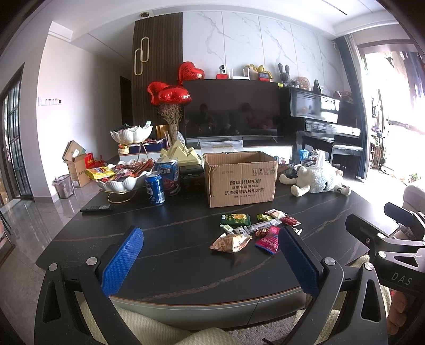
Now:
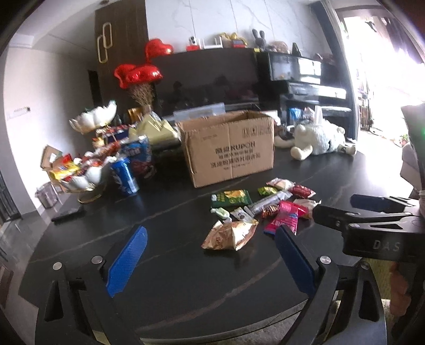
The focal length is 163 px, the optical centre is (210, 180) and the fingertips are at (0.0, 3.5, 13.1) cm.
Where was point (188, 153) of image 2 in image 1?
[210, 182]
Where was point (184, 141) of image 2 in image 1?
[207, 172]
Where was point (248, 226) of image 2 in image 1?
[244, 238]
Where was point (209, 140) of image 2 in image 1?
[226, 174]
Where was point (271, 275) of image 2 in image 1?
[255, 272]
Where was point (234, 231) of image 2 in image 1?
[233, 239]
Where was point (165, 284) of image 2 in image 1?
[179, 268]
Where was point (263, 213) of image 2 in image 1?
[256, 232]
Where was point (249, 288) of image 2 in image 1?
[237, 278]
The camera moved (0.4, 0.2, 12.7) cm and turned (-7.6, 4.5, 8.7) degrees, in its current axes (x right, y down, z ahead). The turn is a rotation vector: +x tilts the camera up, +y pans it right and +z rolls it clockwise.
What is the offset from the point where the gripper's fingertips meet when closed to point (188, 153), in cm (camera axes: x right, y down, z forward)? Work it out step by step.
Same point in image 1: (210, 182)
Lens distortion: small
Without the rotation = (210, 182) rotated by (7.6, -4.5, -8.7) degrees = (196, 161)
Disparity in x = 196 - 188 = 8 px, too small to triangulate
Depth by eye ≈ 36.6 cm
Right of the camera = (x - centre x) · depth / focal length = (188 - 210) · 36.6 / 163 = -4.9 cm
Down from the camera = (y - centre y) · depth / focal length = (153 - 180) · 36.6 / 163 = -6.1 cm
From the fingertips = (right, down, depth) - fingertips = (-4.9, -6.1, 36.6) - (0.0, 3.5, 13.1) = (-4.9, -9.6, 23.5) cm
If I closed now, would that point be between the fingertips? no
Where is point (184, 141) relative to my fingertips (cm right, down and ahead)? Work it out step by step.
Same point in image 1: (207, 172)
Lens distortion: too large to triangulate
Depth by eye ≈ 35.4 cm
Right of the camera ≈ -5.8 cm
Down from the camera ≈ -8.7 cm
From the fingertips = (right, down, depth) - fingertips = (-5.8, -8.7, 35.4) - (0.0, 3.5, 13.1) = (-5.8, -12.2, 22.3) cm
If I closed now, would that point be between the fingertips? no
